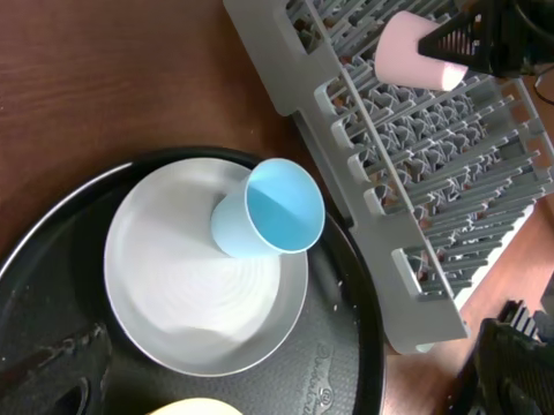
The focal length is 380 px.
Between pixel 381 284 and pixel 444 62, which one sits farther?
pixel 381 284

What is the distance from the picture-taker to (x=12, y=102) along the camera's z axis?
0.976 ft

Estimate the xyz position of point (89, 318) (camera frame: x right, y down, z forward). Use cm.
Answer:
(-13.8, 8.2, 28.2)

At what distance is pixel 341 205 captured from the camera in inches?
16.93

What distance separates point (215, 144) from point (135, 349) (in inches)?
7.95

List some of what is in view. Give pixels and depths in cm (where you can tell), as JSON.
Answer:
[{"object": "small pink cup", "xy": [398, 53], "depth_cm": 39.0}, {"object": "blue cup", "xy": [272, 210], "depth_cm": 31.8}, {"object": "round black tray", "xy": [30, 311], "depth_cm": 26.4}, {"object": "grey dishwasher rack", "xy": [388, 150]}, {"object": "pale plate", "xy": [180, 301], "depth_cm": 31.8}]

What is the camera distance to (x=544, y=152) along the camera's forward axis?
2.193 feet

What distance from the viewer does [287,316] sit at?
0.36m

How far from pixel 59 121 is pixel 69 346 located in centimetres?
28.4

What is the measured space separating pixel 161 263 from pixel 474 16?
0.35m

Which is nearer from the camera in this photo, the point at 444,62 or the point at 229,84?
the point at 444,62

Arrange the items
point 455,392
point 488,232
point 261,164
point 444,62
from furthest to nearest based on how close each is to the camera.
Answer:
point 488,232 > point 455,392 > point 444,62 > point 261,164

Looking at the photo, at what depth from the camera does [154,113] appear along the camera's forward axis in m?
0.36

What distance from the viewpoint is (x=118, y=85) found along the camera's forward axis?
34.8cm

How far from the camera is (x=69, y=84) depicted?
325mm

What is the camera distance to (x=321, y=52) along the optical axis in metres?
0.38

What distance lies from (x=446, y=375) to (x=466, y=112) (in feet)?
1.47

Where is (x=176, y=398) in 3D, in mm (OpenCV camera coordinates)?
(-80, 151, 299)
